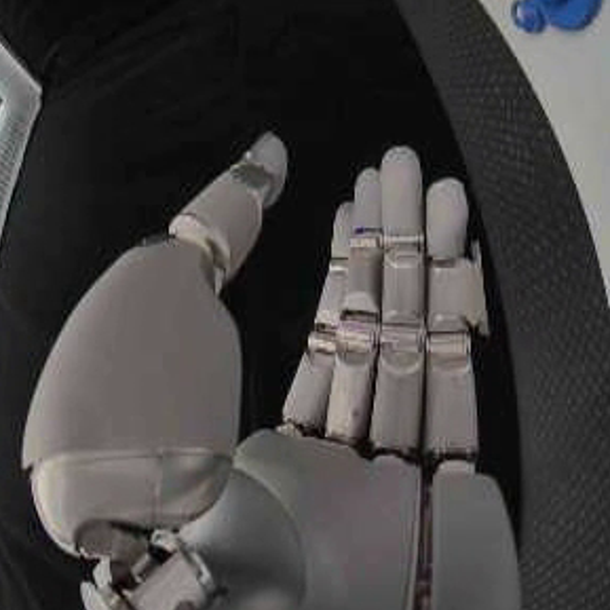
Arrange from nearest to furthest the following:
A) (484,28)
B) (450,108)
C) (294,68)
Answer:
(484,28)
(450,108)
(294,68)

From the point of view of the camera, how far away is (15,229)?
3.321ft

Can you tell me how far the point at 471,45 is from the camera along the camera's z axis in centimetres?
20.9

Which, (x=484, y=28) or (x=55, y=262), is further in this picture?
(x=55, y=262)

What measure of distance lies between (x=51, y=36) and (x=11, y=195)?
2.618ft

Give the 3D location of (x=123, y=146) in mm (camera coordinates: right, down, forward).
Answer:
(-686, -478, 881)

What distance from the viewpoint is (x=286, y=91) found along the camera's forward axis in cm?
76.5

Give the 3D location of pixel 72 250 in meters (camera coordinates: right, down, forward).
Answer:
(-0.899, -0.154, 0.875)

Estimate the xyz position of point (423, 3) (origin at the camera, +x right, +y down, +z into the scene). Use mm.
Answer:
(159, -291, 262)

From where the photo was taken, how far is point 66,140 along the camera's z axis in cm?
99.1

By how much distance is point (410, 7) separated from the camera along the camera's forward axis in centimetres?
29.7

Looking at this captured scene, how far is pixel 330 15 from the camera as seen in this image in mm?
775

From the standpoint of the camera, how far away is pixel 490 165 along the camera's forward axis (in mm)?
243

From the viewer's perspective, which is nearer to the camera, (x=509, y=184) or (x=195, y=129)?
(x=509, y=184)

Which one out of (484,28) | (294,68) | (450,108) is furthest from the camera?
(294,68)

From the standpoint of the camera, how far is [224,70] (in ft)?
2.701

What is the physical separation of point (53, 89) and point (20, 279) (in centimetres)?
100.2

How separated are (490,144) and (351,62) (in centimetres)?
68.4

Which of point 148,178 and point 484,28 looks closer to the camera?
point 484,28

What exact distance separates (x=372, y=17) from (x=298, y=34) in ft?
0.836

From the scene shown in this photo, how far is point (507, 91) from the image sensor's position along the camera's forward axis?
186 millimetres

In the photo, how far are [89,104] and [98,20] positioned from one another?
0.435 meters

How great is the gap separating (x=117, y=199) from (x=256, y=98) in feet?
1.871
